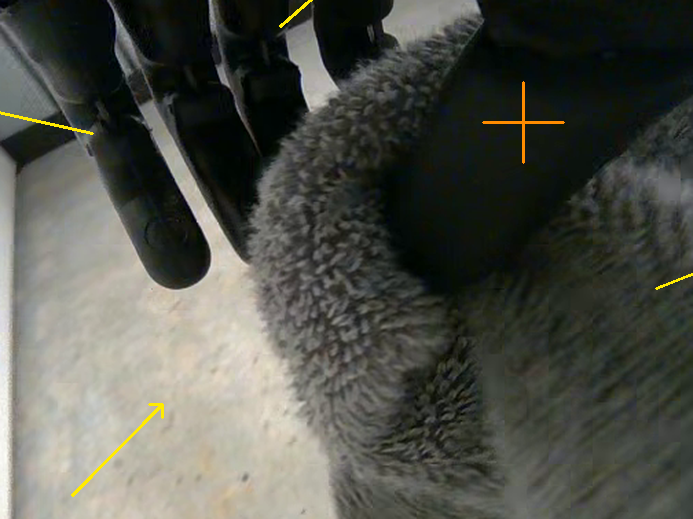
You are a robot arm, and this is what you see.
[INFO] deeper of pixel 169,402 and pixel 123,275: Pixel 123,275.
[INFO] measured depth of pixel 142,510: 63.9 centimeters.
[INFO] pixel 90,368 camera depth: 80.9 centimeters.
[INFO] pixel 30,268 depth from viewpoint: 101.2 centimeters.
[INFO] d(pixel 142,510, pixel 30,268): 59.2 centimeters.
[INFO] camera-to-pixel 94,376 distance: 79.5 centimeters.
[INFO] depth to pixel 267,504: 59.8 centimeters.
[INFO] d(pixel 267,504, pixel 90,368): 38.6 centimeters.
